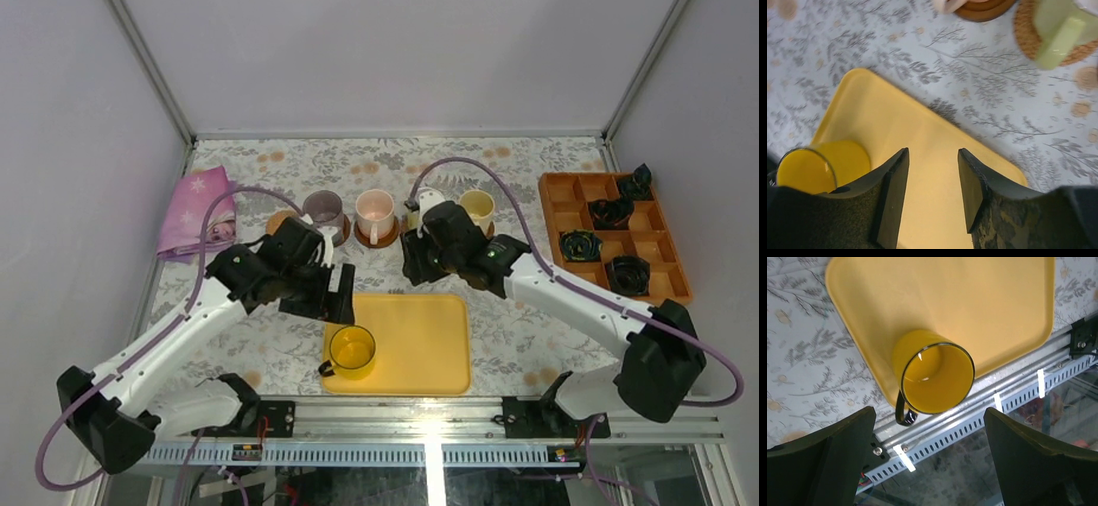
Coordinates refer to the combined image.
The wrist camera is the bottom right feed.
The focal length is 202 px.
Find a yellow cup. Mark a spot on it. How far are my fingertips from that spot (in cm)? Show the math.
Where the fingertips would meet: at (928, 409), depth ≈ 14.9 cm
Yellow cup: at (935, 379), depth ≈ 29.3 cm
Ahead = object depth - fingertip depth = 29.3 - 14.9 = 14.4 cm
Right of the fingertips ≈ 0.6 cm
Down from the fingertips ≈ -2.5 cm
Straight-line distance = √(ahead² + right² + down²) = √(14.4² + 0.6² + (-2.5)²) = 14.6 cm
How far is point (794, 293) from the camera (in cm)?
21.6
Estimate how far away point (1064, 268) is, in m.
0.319
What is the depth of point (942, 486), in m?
0.458
